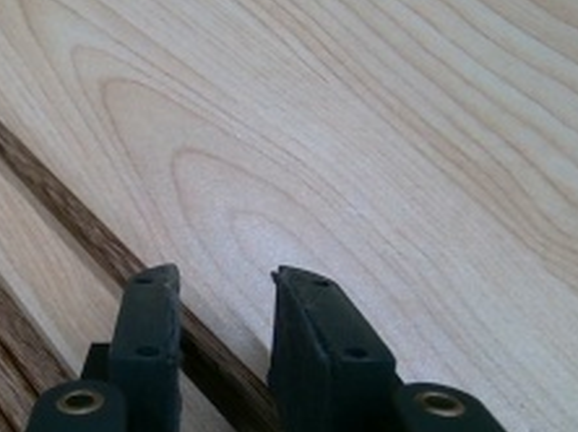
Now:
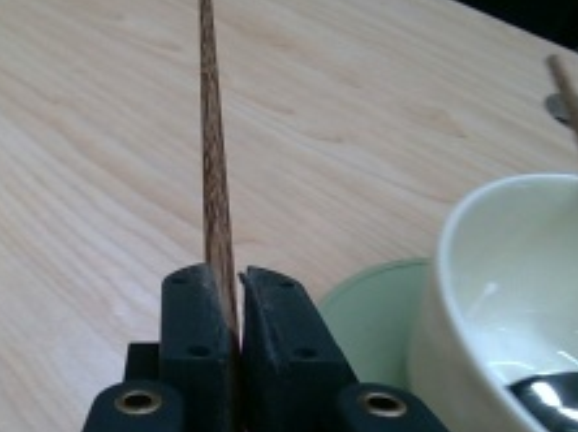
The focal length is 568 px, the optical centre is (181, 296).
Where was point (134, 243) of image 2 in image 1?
[549, 90]
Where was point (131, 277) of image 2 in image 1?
[555, 148]
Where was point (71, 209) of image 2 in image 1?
[436, 29]
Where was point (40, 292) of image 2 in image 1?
[410, 163]
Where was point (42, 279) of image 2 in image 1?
[410, 141]
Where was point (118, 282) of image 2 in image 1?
[536, 155]
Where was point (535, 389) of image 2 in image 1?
out of view
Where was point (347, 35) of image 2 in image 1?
out of view
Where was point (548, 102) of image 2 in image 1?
out of view
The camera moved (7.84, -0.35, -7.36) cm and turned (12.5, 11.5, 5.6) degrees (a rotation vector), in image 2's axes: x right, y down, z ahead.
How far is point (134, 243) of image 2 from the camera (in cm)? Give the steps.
In image 1: (549, 90)
Lens distortion: small
With the camera's turn undone = (549, 90) rotated by (-12.5, -11.5, -5.6) degrees = (377, 210)
Parallax in x = 377 - 134 = 243 px
Pixels from centre = 377 - 181 = 196 px
Depth = (focal length * move right - pixels from centre * move ahead) / parallax = (568 * 7.84 - 196 * (-7.36)) / 243 = (4453.12 - (-1442.56)) / 243 = 5895.68 / 243 = 24.3 cm
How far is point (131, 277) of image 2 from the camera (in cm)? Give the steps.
In image 1: (555, 148)
Lens distortion: small
With the camera's turn undone = (555, 148) rotated by (-12.5, -11.5, -5.6) degrees = (391, 257)
Parallax in x = 391 - 131 = 260 px
Pixels from centre = 391 - 181 = 210 px
Depth = (focal length * move right - pixels from centre * move ahead) / parallax = (568 * 7.84 - 210 * (-7.36)) / 260 = (4453.12 - (-1545.6)) / 260 = 5998.72 / 260 = 23.1 cm
